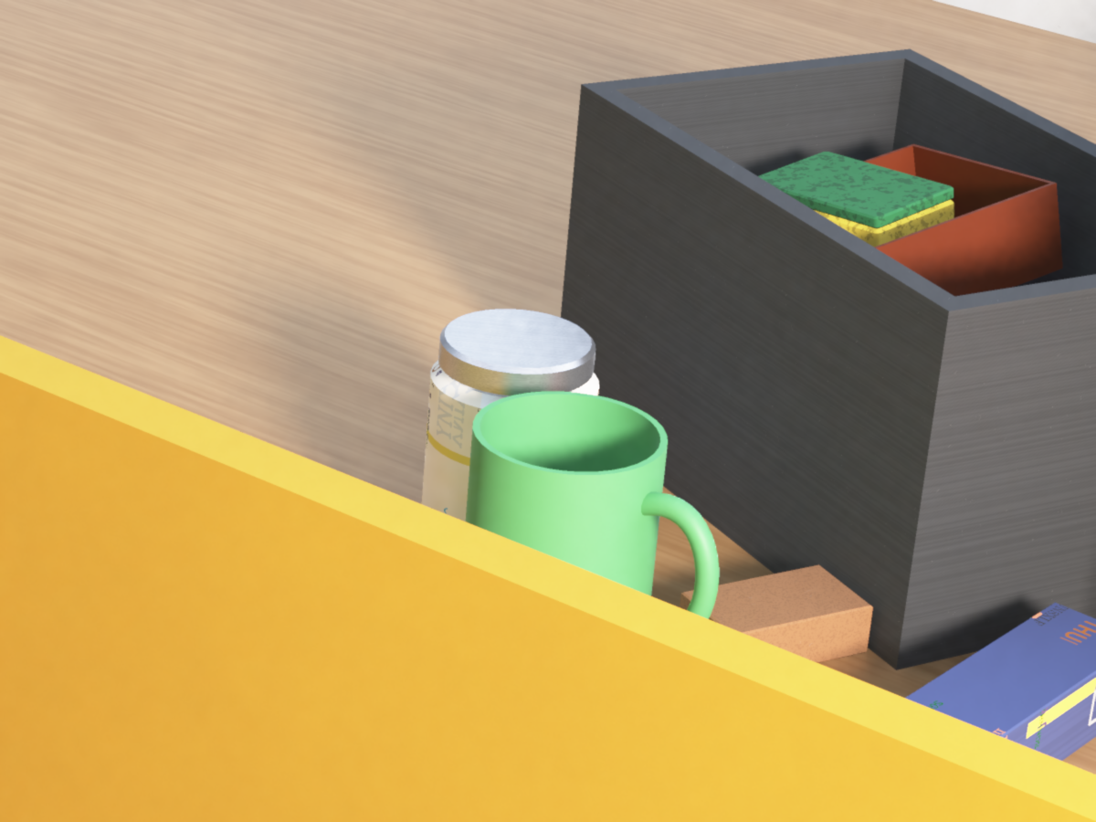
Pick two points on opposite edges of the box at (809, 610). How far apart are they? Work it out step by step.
Physical size ~ 6.2 cm
Edges: (737, 582), (869, 634)
Size in pixels = sqrt((869 - 737)**2 + (634 - 582)**2) = 142 px
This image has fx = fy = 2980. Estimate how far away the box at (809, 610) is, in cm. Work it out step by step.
Distance = focal length * physical size / size in pixels = 2980 * 6.2 / 142 = 130.1 cm
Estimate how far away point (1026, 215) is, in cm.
140.5
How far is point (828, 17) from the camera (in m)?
2.185
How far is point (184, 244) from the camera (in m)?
1.682
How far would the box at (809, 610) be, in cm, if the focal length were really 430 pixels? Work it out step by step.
Distance = focal length * physical size / size in pixels = 430 * 6.2 / 142 = 18.8 cm
